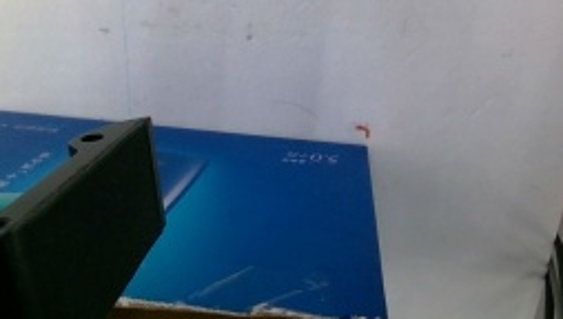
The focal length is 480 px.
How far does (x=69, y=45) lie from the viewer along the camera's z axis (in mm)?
307

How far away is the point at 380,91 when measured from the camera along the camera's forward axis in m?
0.296

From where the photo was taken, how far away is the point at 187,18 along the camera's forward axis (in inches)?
11.51

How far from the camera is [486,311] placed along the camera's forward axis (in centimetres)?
35.4

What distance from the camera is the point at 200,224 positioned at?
215 millimetres

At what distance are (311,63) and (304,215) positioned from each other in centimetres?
11.0

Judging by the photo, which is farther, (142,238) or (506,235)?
(506,235)

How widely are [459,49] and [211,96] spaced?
15.7 centimetres

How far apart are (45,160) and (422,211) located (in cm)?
22.8

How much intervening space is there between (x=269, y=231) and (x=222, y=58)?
0.430 ft

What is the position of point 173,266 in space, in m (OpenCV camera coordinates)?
(-0.039, 0.040, 0.189)

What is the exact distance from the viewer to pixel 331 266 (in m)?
0.191

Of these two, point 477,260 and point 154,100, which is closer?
point 154,100

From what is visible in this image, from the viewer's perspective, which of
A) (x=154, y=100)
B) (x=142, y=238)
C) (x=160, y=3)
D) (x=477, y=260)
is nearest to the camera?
(x=142, y=238)

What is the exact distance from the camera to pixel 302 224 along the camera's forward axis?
0.716ft

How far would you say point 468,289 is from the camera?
347 mm

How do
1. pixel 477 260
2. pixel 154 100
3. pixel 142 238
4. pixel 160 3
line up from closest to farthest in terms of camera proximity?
pixel 142 238
pixel 160 3
pixel 154 100
pixel 477 260

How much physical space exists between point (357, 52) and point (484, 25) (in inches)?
3.09

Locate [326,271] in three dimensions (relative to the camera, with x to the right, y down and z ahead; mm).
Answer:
(18, 43, 188)

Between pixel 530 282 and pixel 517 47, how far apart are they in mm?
177

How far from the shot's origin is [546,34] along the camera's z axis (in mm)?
271

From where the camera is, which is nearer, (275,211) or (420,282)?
(275,211)

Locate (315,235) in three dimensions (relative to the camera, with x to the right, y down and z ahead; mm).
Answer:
(15, 33, 210)
